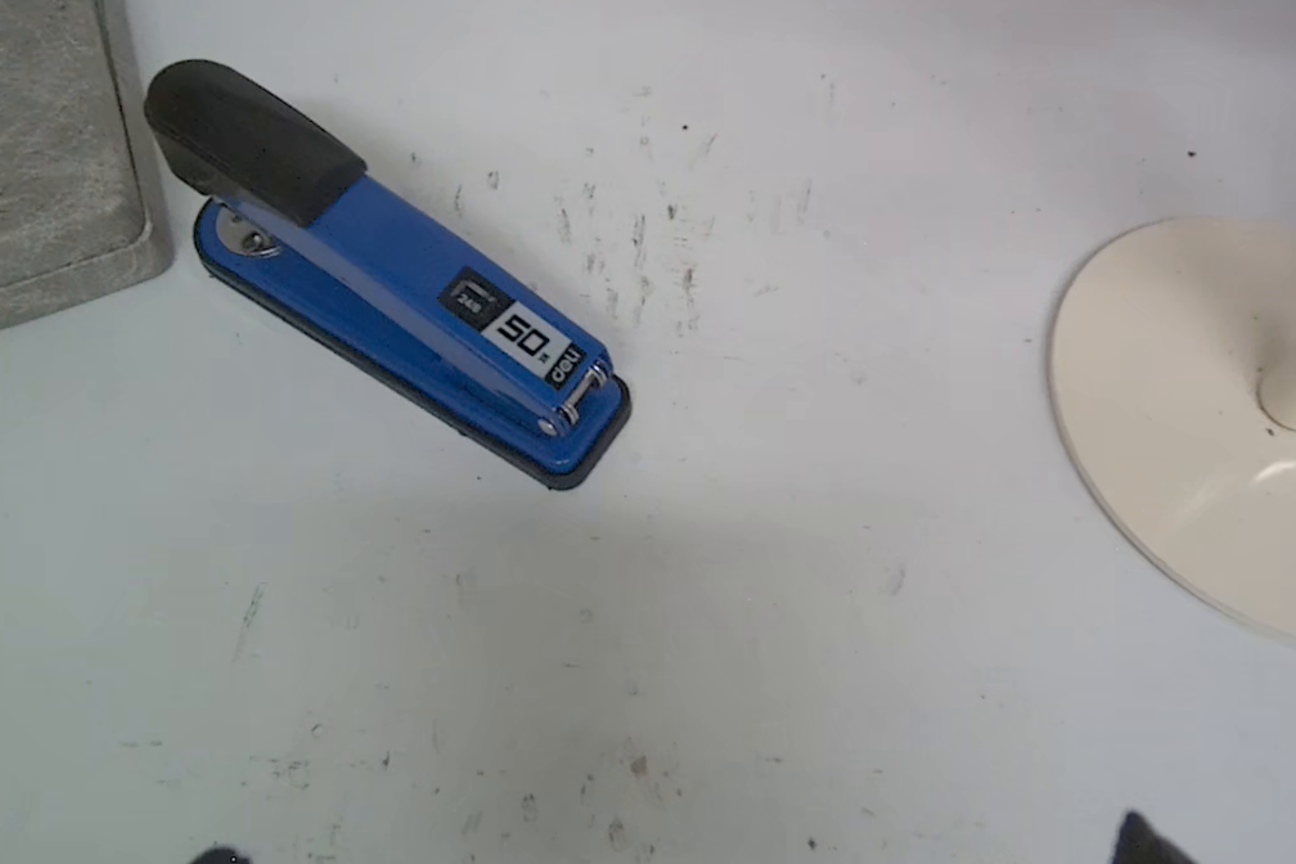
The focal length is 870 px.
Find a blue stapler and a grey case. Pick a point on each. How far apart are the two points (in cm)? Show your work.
Blue stapler: at (313, 241), depth ~ 22.8 cm
Grey case: at (22, 225), depth ~ 24.6 cm
Gap in the image plane ~ 9.1 cm
Depth gap = 24.6 - 22.8 = 1.8 cm
Total distance = sqrt(gap in the image plane**2 + depth gap**2) = sqrt(9.1**2 + 1.8**2) = 9.3 cm
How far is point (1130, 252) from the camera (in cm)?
28.6
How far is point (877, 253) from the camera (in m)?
0.288
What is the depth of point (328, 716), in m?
0.213
